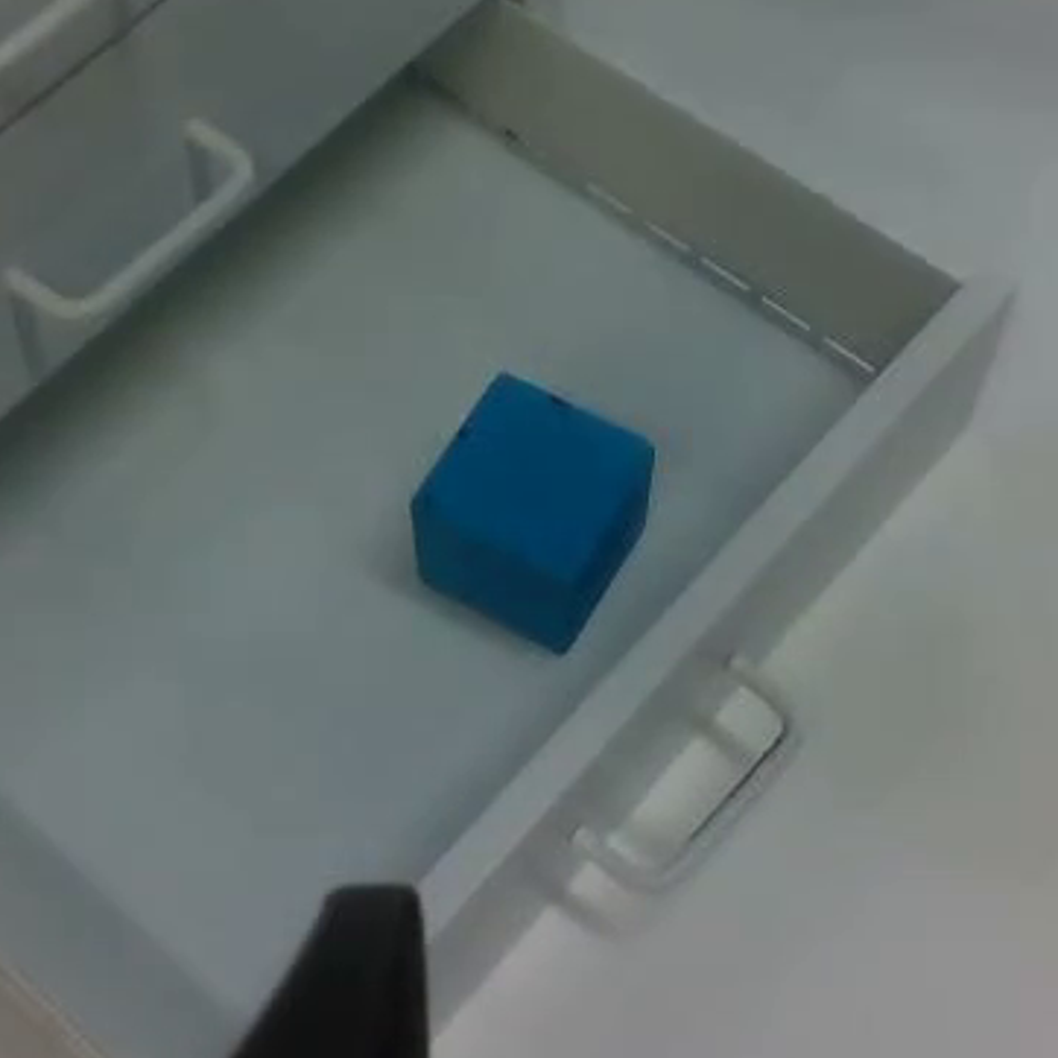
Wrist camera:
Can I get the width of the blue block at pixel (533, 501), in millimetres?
~58 mm
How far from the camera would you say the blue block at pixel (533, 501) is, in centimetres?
~47.7 cm
